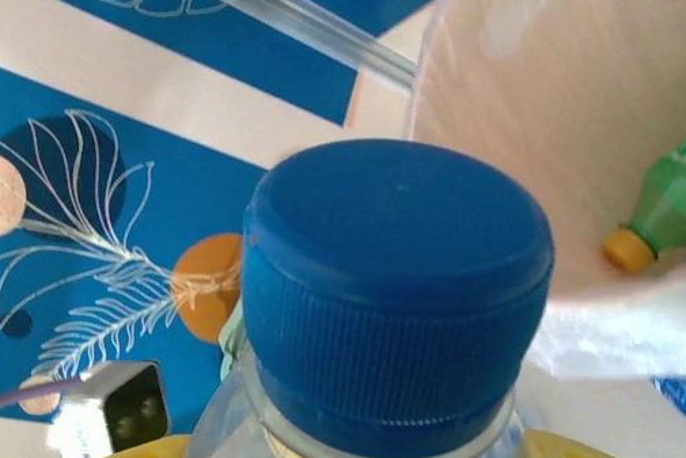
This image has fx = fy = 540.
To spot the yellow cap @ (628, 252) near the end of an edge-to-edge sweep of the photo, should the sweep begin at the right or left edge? Left
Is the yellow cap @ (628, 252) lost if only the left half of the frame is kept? Yes
